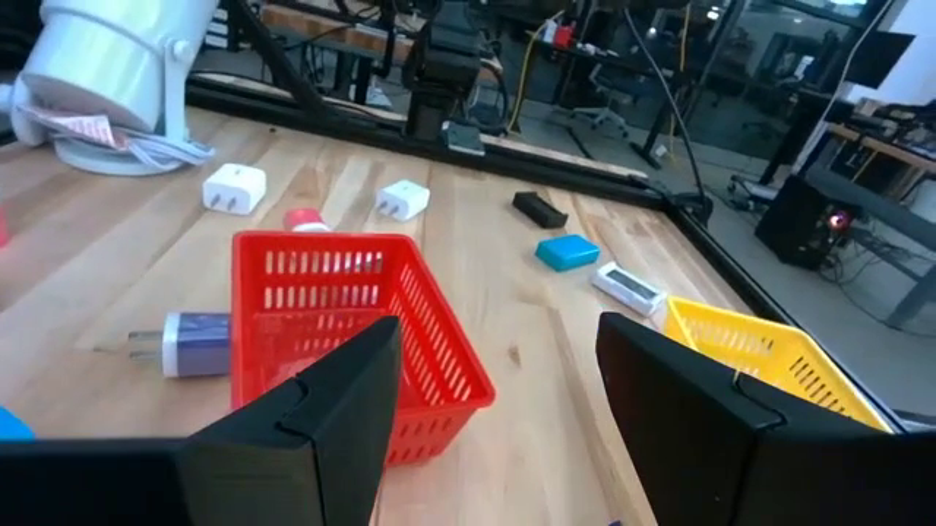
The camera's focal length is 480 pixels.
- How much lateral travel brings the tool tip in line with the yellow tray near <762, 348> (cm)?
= right: 21.4
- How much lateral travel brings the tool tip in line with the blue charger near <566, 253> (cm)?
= right: 8.8
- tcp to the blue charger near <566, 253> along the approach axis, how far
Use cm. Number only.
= 34.6
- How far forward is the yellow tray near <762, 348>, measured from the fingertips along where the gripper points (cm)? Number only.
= 21.7
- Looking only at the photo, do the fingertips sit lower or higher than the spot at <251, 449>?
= higher
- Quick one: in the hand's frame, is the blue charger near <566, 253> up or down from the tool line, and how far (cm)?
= down: 10.5
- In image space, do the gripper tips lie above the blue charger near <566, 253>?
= no
